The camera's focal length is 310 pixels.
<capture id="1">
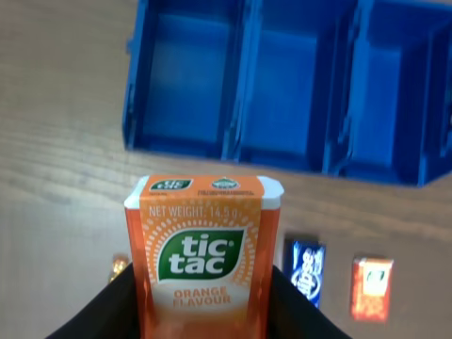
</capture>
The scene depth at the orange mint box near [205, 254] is 72 millimetres.
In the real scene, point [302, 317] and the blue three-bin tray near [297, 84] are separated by 324 millimetres, point to point.
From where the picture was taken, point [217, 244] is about 71 millimetres away.
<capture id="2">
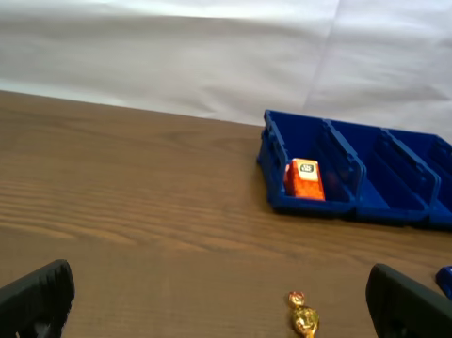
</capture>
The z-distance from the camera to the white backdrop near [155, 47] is 539 millimetres.
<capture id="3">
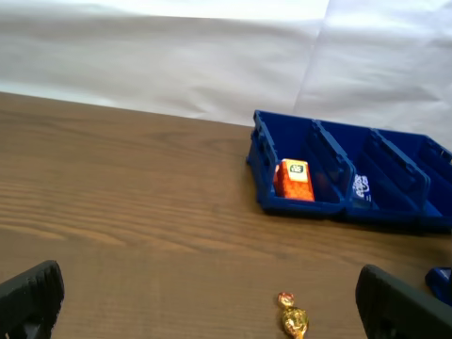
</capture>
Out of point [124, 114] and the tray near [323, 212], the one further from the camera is point [124, 114].
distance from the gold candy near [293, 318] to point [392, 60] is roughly 509 millimetres
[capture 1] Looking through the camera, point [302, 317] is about 66 millimetres away.
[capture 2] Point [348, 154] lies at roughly 396 millimetres from the camera.
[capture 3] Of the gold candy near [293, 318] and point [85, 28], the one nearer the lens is the gold candy near [293, 318].
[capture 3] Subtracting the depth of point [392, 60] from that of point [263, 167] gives -170 millimetres.
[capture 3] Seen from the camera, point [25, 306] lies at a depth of 80 millimetres.
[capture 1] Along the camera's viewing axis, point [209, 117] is 335 millimetres out.
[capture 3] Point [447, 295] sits 321 millimetres from the camera.
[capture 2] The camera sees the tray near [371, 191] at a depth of 478 millimetres.
